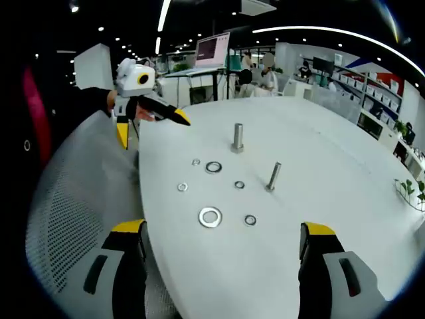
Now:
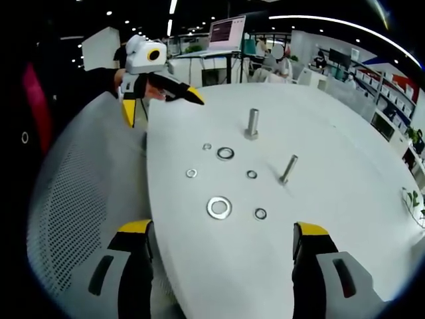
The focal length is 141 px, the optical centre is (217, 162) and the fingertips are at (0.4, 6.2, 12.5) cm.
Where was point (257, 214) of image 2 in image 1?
[247, 220]
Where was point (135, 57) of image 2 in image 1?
[126, 81]
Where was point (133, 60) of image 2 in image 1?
[124, 83]
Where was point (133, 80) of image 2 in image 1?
[124, 103]
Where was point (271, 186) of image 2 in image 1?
[258, 194]
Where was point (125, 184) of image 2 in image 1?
[120, 198]
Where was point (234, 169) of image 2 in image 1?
[222, 180]
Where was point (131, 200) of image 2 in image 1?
[126, 214]
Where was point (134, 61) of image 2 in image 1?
[125, 85]
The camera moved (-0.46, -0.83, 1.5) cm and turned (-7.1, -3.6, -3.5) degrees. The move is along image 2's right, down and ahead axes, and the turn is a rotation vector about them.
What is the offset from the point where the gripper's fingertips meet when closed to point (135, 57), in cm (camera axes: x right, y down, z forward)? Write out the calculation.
In image 1: (126, 81)
Lens distortion: too large to triangulate
Depth by eye ≈ 14.0 cm
Right of the camera ≈ -12.3 cm
Down from the camera ≈ -15.8 cm
Offset = (right, down, depth) - fingertips = (-12.3, -15.8, 14.0) - (0.4, 6.2, 12.5) = (-12.7, -22.0, 1.5) cm
Is that point where the fingertips would close? no
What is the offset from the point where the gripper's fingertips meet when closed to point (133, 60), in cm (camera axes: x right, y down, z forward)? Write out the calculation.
In image 1: (124, 83)
Lens distortion: too large to triangulate
Depth by eye ≈ 14.1 cm
Right of the camera ≈ -12.6 cm
Down from the camera ≈ -15.4 cm
Offset = (right, down, depth) - fingertips = (-12.6, -15.4, 14.1) - (0.4, 6.2, 12.5) = (-13.0, -21.6, 1.6) cm
Is that point where the fingertips would close? no
